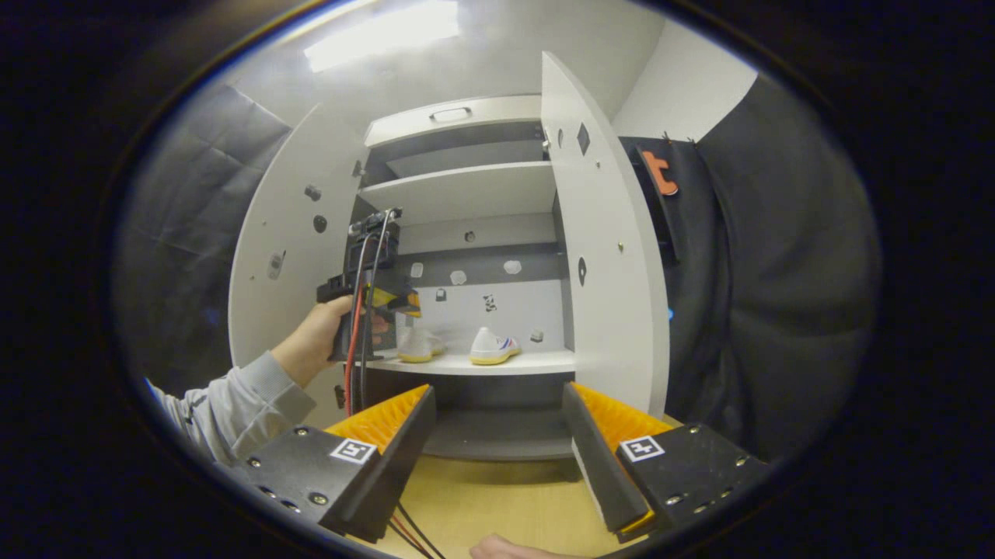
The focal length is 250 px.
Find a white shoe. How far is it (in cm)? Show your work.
Position in the image: (492, 348)
Opposite edges: (472, 342), (509, 356)
Apparent size = sqrt((509 - 472)^2 + (356 - 342)^2) = 40 px
Real size: about 7.2 cm
Depth = focal length * real size / apparent size = 250 * 7.2 / 40 = 45.0 cm
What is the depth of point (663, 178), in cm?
82.4
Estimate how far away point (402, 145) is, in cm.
55.5
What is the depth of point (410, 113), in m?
0.533
